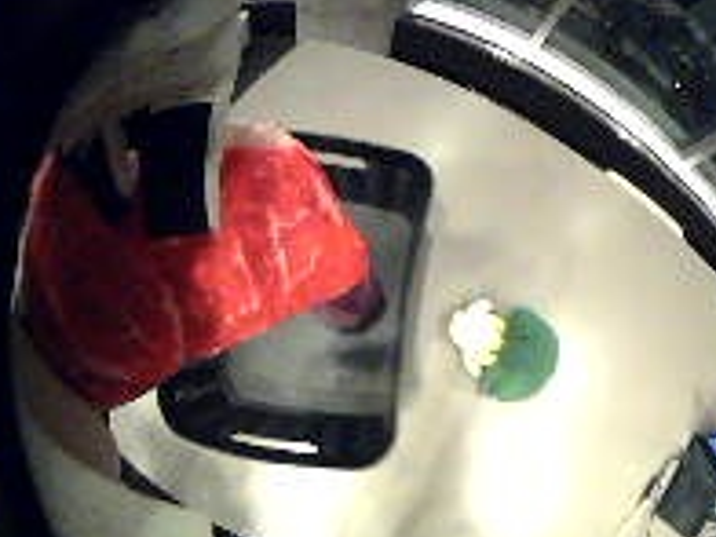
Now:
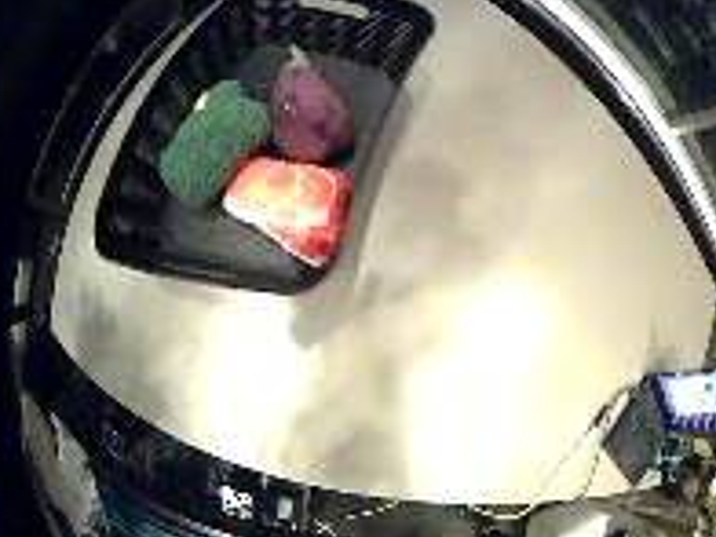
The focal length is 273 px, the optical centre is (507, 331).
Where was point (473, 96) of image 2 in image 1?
[487, 215]
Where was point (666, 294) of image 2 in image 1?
[706, 350]
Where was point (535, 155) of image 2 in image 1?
[555, 258]
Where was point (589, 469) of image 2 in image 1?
[644, 535]
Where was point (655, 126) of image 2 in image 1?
[668, 161]
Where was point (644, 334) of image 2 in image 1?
[688, 396]
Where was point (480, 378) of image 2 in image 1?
[528, 478]
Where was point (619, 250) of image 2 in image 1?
[651, 325]
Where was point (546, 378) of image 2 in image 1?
[591, 466]
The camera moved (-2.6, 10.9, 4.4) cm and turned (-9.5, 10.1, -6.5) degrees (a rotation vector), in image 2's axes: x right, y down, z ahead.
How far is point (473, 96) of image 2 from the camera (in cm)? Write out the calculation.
In image 1: (487, 215)
Lens distortion: too large to triangulate
Depth by eye: about 36.8 cm
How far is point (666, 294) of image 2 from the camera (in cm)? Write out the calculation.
In image 1: (706, 350)
Lens distortion: too large to triangulate
Depth by eye: about 77.9 cm
